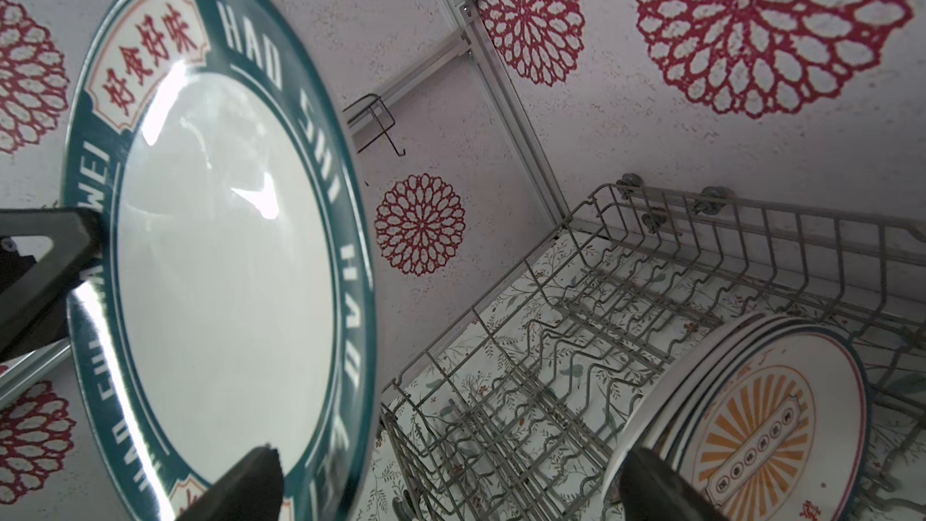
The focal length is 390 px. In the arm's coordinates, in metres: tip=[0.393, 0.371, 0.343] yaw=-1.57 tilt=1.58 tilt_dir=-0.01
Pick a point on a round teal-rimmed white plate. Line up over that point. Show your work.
Round teal-rimmed white plate: pixel (224, 298)
Going straight down, the gripper lands at: (448, 470)
Error right in the picture ≈ -0.054 m
Error up in the picture ≈ 0.045 m
Picture right, in the arm's axes = (cos(yaw), sin(yaw)) = (cos(-1.57), sin(-1.57)) = (0.001, -1.000)
Picture up, in the arm's axes = (-sin(yaw), cos(yaw)) = (1.000, 0.001)
Move = error right × picture right + error up × picture up = -0.054 × (0.001, -1.000) + 0.045 × (1.000, 0.001) = (0.045, 0.054) m
Goal = tip + move = (0.393, 0.371) + (0.045, 0.054) = (0.438, 0.425) m
Length of the move = √(0.045² + 0.054²) = 0.070 m
Lined up to begin with (within 0.02 m)? 0.070 ≥ 0.02, so no
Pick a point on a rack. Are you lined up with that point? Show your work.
Rack: pixel (504, 413)
Going straight down, the gripper lands at: (448, 470)
Error right in the picture ≈ -0.098 m, after correcting for the viewing angle (in raw pixels, the point is right of the landing spot)
Error up in the picture ≈ 0.299 m
Picture right, in the arm's axes = (cos(yaw), sin(yaw)) = (cos(-1.57), sin(-1.57)) = (0.001, -1.000)
Picture up, in the arm's axes = (-sin(yaw), cos(yaw)) = (1.000, 0.001)
Move = error right × picture right + error up × picture up = -0.098 × (0.001, -1.000) + 0.299 × (1.000, 0.001) = (0.299, 0.098) m
Goal = tip + move = (0.393, 0.371) + (0.299, 0.098) = (0.692, 0.469) m
Length of the move = √(0.299² + 0.098²) = 0.315 m
Lined up (within 0.02 m)? 0.315 ≥ 0.02, so no
